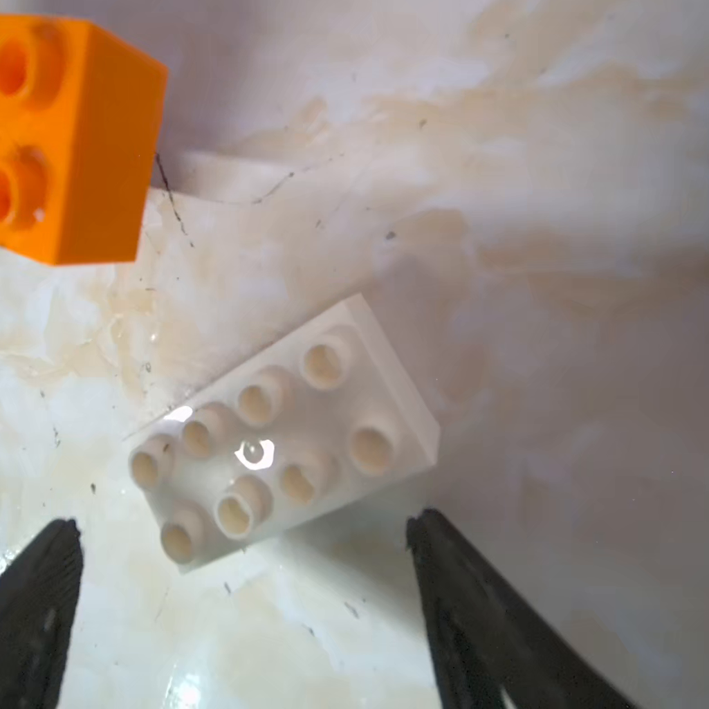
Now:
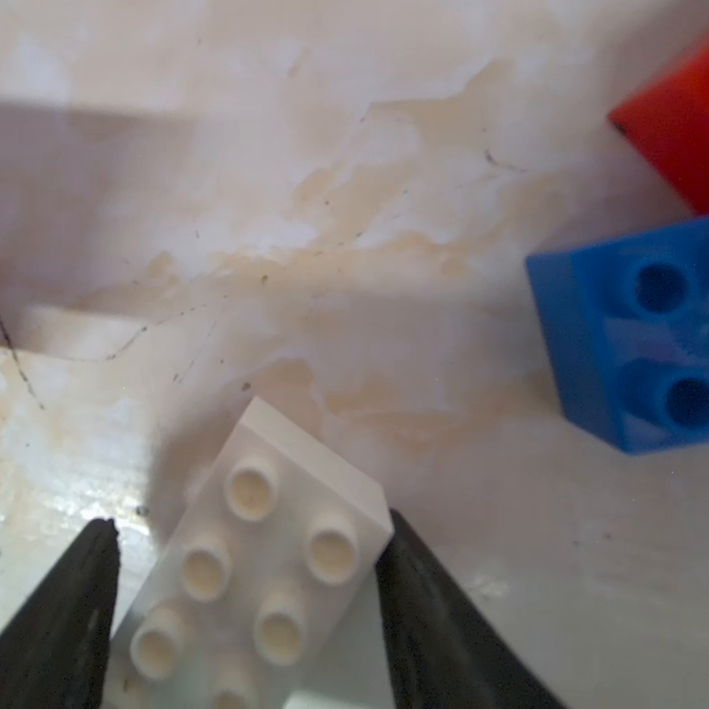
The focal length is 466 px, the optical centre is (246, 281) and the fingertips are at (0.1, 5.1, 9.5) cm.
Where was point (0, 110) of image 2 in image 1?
out of view
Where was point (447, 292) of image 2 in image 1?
[651, 136]
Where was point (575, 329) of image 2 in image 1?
out of view
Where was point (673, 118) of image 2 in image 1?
out of view
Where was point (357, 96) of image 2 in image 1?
out of view
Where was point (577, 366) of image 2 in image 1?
out of view
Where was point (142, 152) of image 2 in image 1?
out of view
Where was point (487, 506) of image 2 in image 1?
[667, 383]
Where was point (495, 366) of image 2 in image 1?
[705, 226]
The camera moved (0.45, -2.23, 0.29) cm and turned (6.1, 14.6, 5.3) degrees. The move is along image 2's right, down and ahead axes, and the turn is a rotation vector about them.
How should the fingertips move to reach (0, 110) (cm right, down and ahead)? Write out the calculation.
Match in image 1: out of view, so can't triangulate
Estimated depth ~ 12.1 cm
Right of the camera ~ -6.4 cm
Down from the camera ~ -4.1 cm
Offset = (right, down, depth) - fingertips = (-6.4, -4.1, 12.1) - (0.1, 5.1, 9.5) = (-6.5, -9.2, 2.6) cm
If I closed now, would that point be between the fingertips? no
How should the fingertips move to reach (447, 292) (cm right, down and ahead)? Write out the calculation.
Match in image 1: (651, 136)
Lens distortion: small
Without the rotation = (651, 136) rotated by (-6.1, -14.6, -5.3) degrees = (460, 182)
Shift in y = 182 - 292 = -110 px
Pixels from centre = 182 - 281 = -99 px
Depth = (focal length * move down - pixels from centre * move ahead) / shift = (466 * (-2.23) - (-99) * 0.29) / (-110) = (-1039.18 - (-28.71)) / (-110) = -1010.47 / (-110) = 9.2 cm
Right of the camera = (x - centre x) * depth / focal length = (447 - 246) * 9.2 / 466 = 4.0 cm
Down from the camera = (y - centre y) * depth / focal length = (292 - 281) * 9.2 / 466 = 0.2 cm
Offset = (right, down, depth) - fingertips = (4.0, 0.2, 9.2) - (0.1, 5.1, 9.5) = (3.9, -4.9, -0.3) cm
If I closed now, would that point be between the fingertips? no
